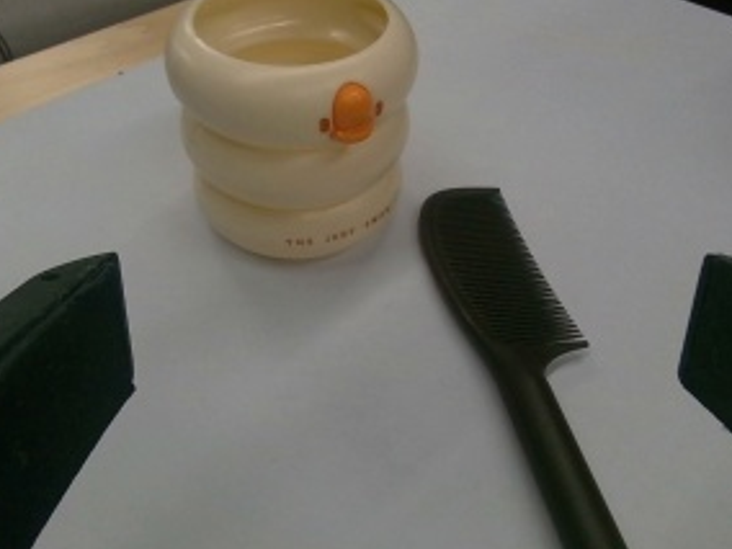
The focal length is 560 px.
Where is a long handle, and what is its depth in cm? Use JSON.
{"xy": [588, 537], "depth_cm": 18.1}
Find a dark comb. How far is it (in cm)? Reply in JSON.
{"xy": [503, 300], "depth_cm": 24.7}
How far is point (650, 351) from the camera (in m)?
0.238
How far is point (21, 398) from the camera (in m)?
0.065
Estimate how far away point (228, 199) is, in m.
0.246
